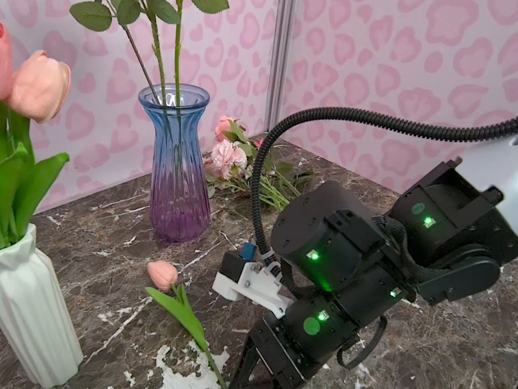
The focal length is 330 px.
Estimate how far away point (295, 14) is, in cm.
82.9
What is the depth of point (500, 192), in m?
0.213
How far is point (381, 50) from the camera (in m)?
0.719
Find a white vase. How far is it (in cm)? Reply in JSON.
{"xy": [18, 285], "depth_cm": 27.8}
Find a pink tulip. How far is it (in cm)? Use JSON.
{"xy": [41, 78], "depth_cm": 20.7}
